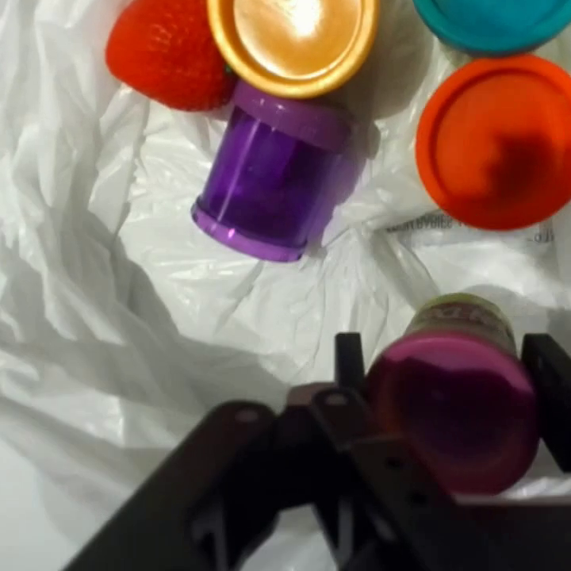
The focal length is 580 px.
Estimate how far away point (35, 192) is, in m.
0.235
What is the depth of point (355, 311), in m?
0.250
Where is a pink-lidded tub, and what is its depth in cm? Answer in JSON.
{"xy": [455, 413], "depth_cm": 14.8}
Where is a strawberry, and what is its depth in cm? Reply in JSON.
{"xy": [166, 57], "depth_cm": 19.4}
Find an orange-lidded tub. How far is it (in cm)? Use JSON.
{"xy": [296, 40], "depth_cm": 17.5}
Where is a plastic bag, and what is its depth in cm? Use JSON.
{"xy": [67, 333], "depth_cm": 22.7}
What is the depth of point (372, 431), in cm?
11.1
